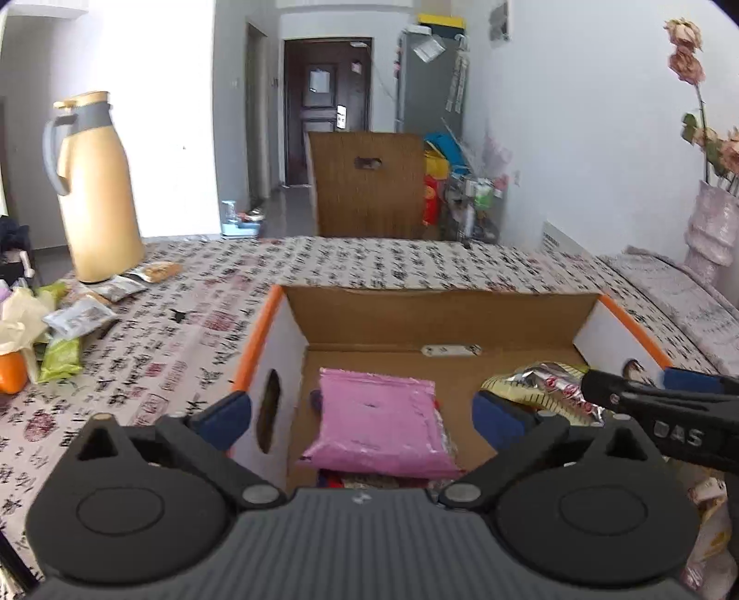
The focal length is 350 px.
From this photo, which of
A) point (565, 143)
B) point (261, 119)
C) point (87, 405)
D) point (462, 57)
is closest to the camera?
point (87, 405)

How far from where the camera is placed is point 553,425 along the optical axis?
82 mm

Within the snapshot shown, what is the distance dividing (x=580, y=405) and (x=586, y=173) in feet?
4.079

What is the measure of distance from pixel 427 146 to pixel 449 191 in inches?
24.71

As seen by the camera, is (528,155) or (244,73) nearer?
(528,155)

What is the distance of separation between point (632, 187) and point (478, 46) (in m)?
1.992

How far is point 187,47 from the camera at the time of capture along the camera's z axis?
1768 millimetres

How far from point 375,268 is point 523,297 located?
0.239 meters

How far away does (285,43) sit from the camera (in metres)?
3.450

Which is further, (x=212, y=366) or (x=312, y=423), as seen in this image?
(x=212, y=366)

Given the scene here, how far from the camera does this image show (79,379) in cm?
26.0

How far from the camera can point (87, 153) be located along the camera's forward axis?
0.353 metres

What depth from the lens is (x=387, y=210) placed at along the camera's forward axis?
1103 millimetres

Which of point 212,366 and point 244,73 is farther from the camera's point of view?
point 244,73

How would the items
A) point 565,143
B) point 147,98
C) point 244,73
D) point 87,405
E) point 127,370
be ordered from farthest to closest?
point 244,73, point 147,98, point 565,143, point 127,370, point 87,405

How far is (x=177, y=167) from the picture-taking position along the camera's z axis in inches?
89.40

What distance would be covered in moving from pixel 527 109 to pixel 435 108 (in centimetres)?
127.9

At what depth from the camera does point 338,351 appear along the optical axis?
0.322m

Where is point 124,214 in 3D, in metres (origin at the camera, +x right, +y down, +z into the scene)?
(-0.383, -0.151, 0.444)

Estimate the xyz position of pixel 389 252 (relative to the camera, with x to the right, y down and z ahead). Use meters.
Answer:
(0.041, -0.090, 0.544)

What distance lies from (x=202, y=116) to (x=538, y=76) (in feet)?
7.384

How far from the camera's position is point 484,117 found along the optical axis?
206.7cm

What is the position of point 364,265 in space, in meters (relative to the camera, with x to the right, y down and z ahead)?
(0.002, -0.064, 0.500)
